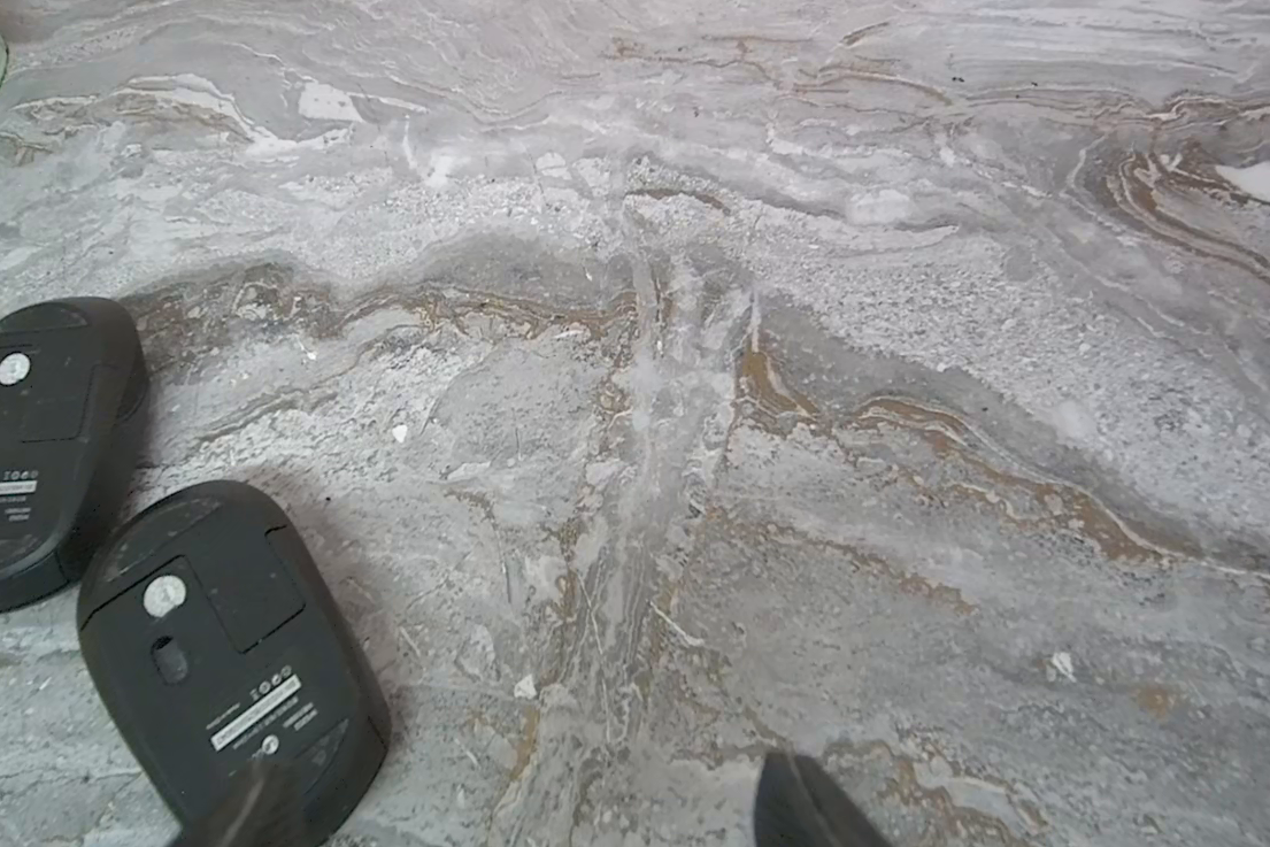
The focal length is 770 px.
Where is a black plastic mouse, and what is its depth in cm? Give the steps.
Position in the image: (228, 664)
Opposite edges: (143, 512), (323, 840)
Apparent span = sqrt((323 - 143)^2 + (840 - 512)^2) = 374 px
Physical span: about 9.5 cm
Distance from the camera = focal length * physical span / apparent span = 770 * 9.5 / 374 = 19.6 cm
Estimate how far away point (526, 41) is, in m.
0.361
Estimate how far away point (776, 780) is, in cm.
9.3
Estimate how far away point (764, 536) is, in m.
0.232
